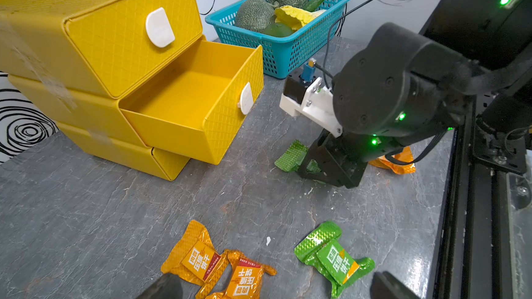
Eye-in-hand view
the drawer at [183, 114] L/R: left
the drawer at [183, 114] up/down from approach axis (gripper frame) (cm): up: 0.8
